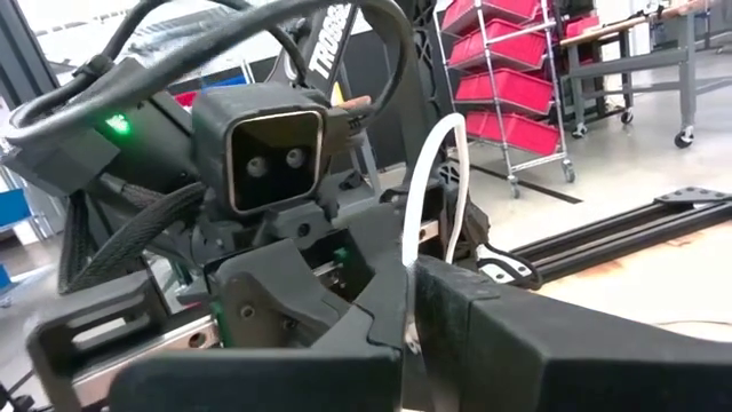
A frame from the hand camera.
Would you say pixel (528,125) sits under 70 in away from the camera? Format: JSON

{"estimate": false}

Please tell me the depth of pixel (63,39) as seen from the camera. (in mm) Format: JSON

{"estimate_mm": 3573}

